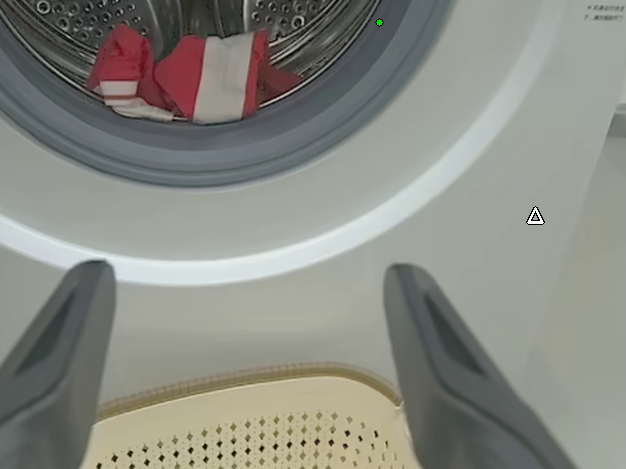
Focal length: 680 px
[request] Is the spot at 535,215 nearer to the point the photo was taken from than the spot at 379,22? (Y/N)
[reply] N.
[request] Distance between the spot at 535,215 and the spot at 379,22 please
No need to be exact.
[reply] Around 188 mm.
